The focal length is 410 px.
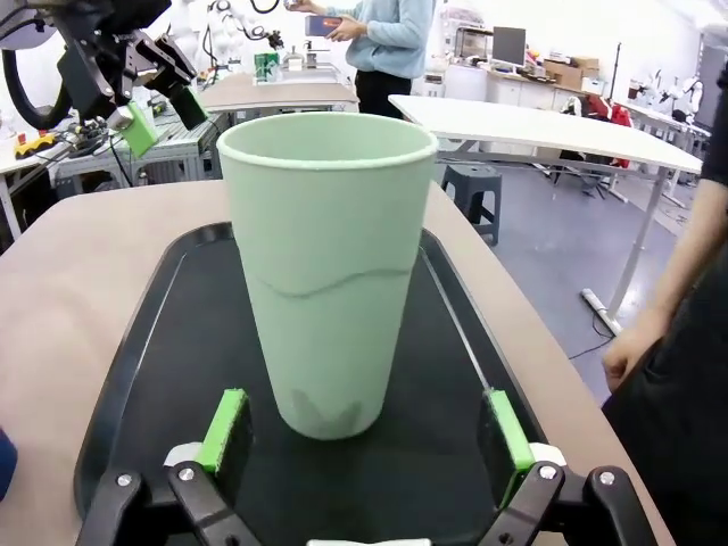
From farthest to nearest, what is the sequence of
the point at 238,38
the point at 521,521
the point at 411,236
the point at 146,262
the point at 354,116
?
the point at 238,38, the point at 146,262, the point at 354,116, the point at 411,236, the point at 521,521

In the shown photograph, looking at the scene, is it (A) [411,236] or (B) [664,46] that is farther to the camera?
(B) [664,46]

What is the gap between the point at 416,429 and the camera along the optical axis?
228 mm

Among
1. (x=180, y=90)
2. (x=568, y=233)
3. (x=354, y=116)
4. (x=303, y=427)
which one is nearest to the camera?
(x=354, y=116)

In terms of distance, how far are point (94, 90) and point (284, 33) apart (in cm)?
352.3

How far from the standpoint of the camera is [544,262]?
2.179 m

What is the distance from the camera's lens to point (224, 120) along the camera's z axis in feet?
5.580

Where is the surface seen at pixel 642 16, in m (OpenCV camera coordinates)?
(3.254, -3.141, 3.306)

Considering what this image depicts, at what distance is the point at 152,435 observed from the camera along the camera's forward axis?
0.684ft

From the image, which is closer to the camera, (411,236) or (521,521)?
(521,521)

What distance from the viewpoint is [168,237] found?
415mm

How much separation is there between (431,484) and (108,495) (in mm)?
166

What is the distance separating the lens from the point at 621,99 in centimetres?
321.9

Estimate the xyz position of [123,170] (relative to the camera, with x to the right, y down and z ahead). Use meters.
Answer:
(-0.877, -0.401, 1.257)

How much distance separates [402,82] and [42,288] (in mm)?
1353

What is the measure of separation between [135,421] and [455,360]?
21.5 centimetres

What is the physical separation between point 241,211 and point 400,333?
18.2 centimetres

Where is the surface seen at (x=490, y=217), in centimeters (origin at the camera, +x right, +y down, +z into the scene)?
(73.1, -37.8, 233.8)

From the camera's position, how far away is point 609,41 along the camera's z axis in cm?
310.4

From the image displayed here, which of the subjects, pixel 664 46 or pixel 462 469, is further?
pixel 664 46

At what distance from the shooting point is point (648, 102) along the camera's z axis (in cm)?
405.8

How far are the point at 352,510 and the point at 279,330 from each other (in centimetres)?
9.9

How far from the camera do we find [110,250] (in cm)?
39.0
